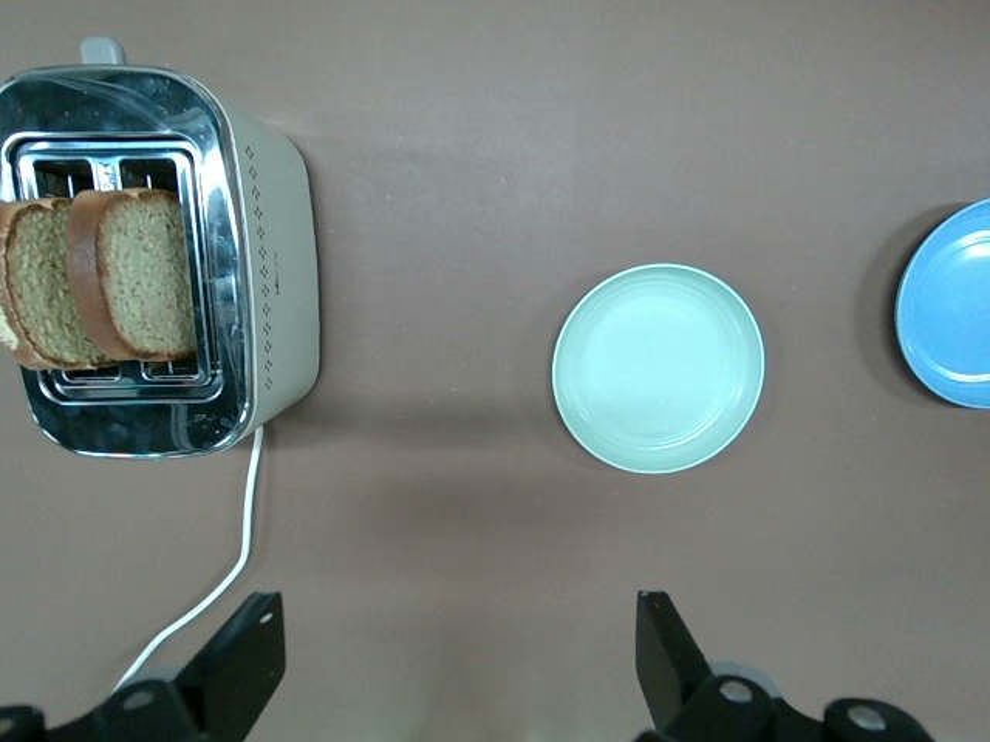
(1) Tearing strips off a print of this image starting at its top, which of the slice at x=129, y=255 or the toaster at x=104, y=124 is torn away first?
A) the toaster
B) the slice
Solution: A
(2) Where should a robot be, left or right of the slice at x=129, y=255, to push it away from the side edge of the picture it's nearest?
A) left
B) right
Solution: A
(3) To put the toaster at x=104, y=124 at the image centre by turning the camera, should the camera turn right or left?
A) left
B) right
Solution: A
